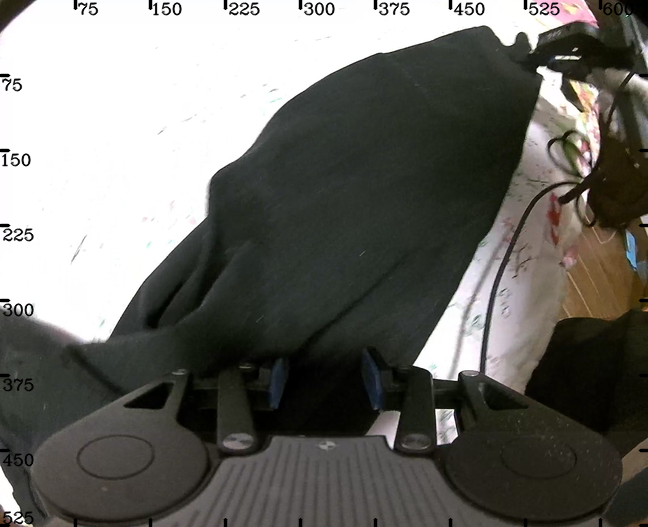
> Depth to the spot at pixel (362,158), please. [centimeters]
16.0
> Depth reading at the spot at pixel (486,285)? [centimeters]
19.8
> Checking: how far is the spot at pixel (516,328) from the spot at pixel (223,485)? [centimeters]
22.6
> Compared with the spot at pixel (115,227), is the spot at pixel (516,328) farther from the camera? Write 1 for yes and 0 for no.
1
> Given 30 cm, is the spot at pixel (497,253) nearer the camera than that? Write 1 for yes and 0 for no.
1
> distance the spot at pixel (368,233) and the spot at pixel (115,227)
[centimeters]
16.3
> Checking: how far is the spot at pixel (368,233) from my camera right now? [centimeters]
15.2
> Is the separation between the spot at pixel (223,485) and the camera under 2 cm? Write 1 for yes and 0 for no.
0
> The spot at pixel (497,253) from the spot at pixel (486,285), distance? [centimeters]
2.9
